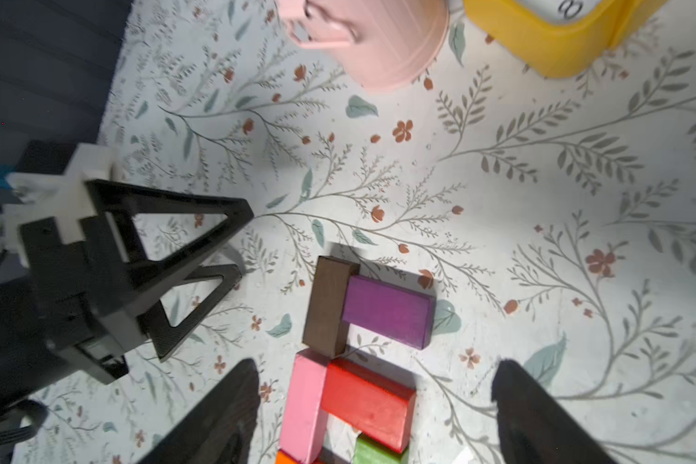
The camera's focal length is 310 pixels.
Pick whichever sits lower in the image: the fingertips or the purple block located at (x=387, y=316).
The fingertips.

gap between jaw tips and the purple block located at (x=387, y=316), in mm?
Approx. 107 millimetres.

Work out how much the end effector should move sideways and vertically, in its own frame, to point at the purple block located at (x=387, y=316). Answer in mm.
Right: 4 millimetres and down: 65 millimetres.

